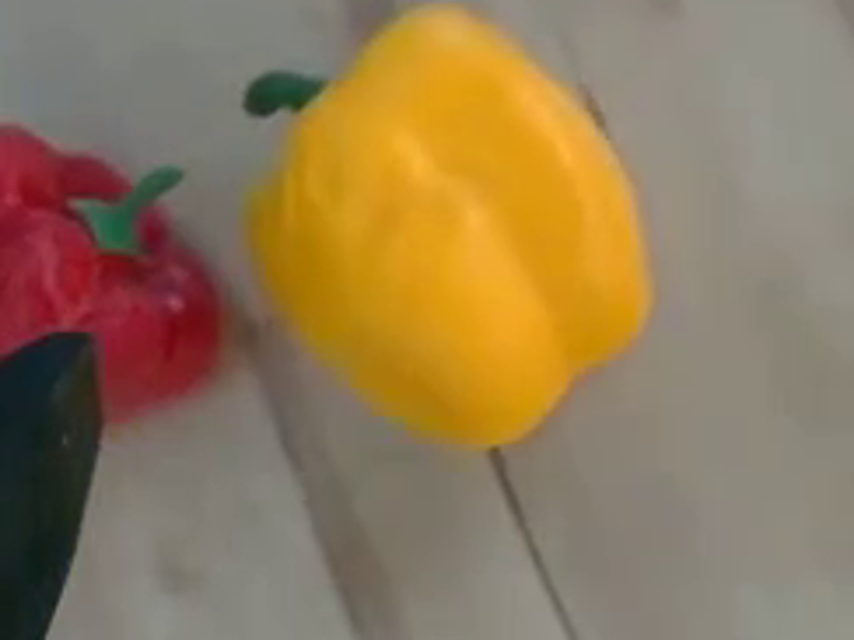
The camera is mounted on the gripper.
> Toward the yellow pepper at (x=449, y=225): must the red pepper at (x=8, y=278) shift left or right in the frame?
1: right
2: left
1
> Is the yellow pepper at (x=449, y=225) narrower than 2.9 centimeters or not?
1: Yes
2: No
2
